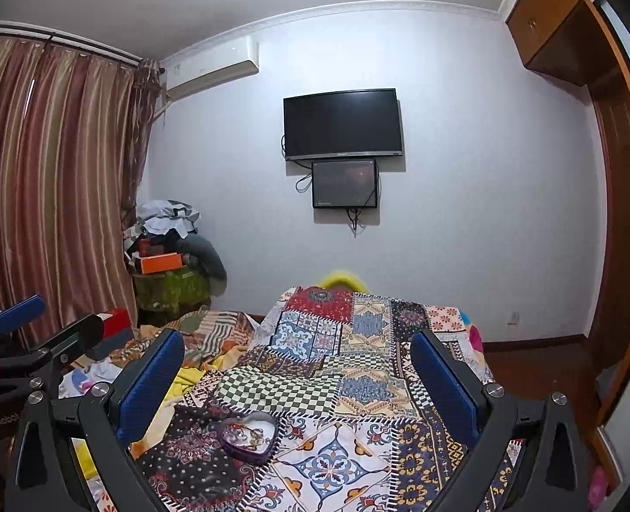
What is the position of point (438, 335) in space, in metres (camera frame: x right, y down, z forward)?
(0.420, 0.266, 0.815)

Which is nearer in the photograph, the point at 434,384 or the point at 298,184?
the point at 434,384

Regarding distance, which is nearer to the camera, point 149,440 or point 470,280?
point 149,440

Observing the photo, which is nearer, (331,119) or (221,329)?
(221,329)

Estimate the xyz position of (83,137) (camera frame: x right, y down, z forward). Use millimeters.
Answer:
(-1646, -869, 1249)

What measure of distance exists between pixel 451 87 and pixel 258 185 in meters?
1.492

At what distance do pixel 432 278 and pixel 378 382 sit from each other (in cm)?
120.3

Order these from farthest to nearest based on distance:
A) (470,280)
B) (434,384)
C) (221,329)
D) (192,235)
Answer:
(192,235)
(470,280)
(221,329)
(434,384)

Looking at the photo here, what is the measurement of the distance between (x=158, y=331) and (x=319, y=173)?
1.244 m

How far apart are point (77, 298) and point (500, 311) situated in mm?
2892

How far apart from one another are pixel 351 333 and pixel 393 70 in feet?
5.317

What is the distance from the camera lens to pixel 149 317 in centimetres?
169.6

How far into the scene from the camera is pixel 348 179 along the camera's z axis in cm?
154.9

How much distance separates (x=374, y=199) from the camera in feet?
5.024

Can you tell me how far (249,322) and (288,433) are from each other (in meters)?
0.864

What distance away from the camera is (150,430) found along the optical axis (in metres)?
0.382

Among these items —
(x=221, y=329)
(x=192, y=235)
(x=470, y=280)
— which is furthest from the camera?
(x=192, y=235)

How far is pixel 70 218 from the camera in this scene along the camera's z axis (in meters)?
1.244

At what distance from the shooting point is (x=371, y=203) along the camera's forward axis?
154.1 cm

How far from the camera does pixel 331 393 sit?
0.494 m

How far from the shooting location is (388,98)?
55.06 inches

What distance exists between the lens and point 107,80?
1333mm

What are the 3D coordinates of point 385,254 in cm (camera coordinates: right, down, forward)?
(44.0, -0.8, 165.1)
